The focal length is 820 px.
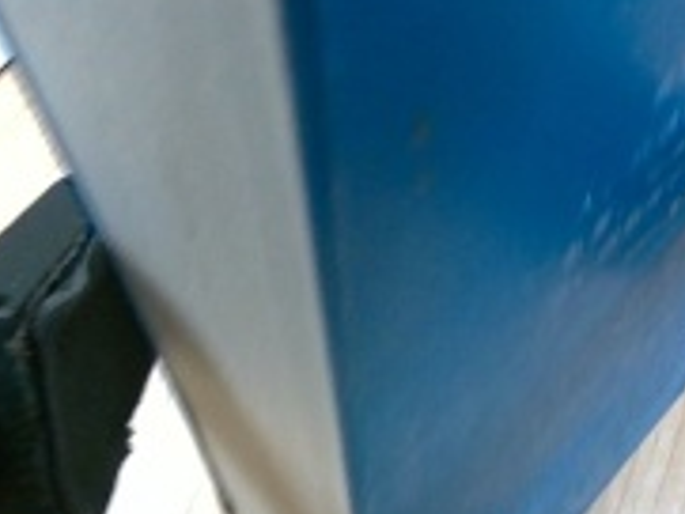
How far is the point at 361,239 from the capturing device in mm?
45

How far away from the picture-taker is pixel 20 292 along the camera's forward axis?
2.92 inches

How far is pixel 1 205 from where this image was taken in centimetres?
21.7

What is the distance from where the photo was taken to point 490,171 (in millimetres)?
51

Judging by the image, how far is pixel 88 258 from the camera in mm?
80

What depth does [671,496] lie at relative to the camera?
6.10 inches

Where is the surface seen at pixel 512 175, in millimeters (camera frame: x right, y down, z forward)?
(11, -5, 54)

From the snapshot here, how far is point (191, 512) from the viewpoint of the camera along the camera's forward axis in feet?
0.531

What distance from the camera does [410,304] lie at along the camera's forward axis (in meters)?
0.053

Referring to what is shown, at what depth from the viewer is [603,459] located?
0.142 meters
